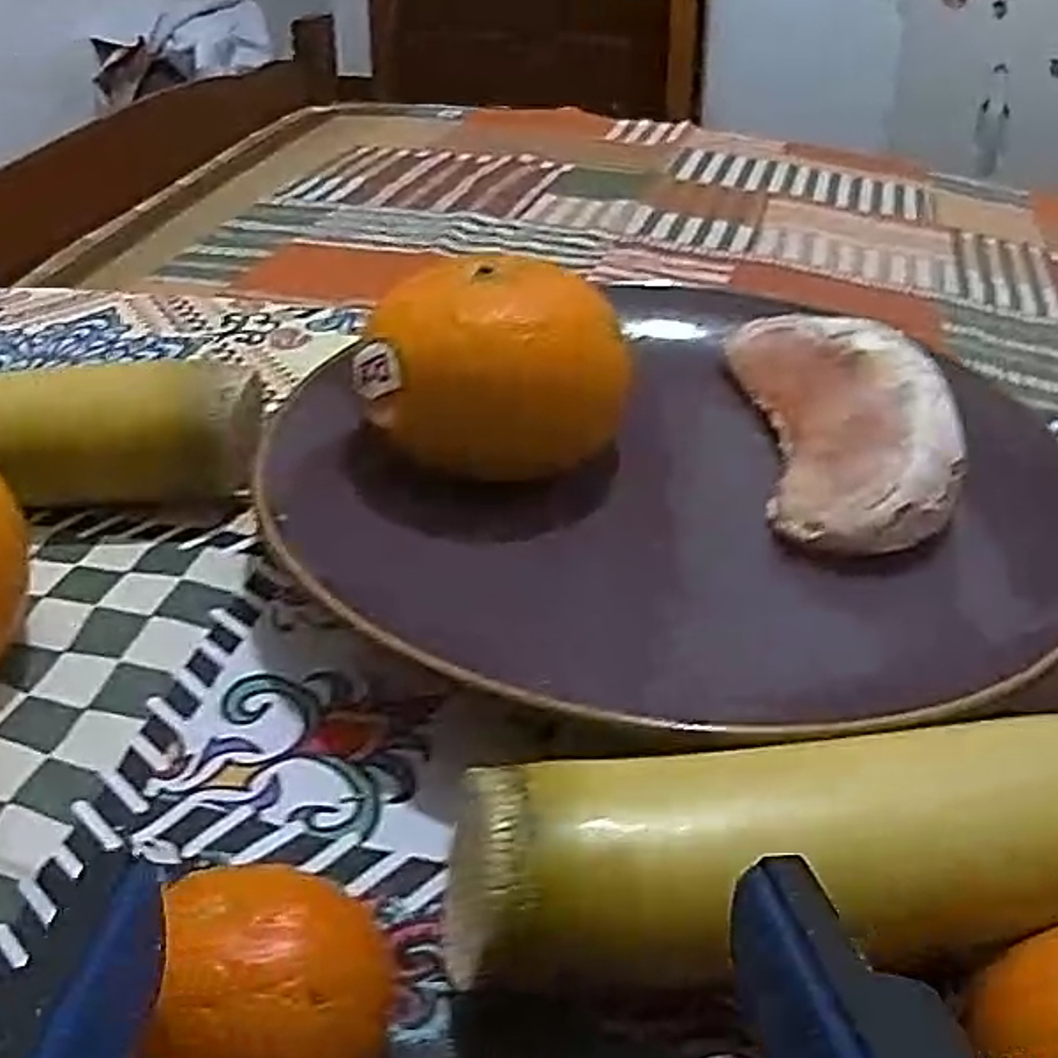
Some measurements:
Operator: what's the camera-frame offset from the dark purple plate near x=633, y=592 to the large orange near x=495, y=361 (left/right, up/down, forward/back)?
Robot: Left: 2.8 centimeters, up: 4.9 centimeters, forward: 0.3 centimeters.
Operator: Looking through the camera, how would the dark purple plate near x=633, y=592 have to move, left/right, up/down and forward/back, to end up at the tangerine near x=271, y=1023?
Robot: Left: 6.0 centimeters, down: 5.4 centimeters, back: 9.7 centimeters.
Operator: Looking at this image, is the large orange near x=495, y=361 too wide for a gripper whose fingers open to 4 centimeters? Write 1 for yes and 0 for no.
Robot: 1
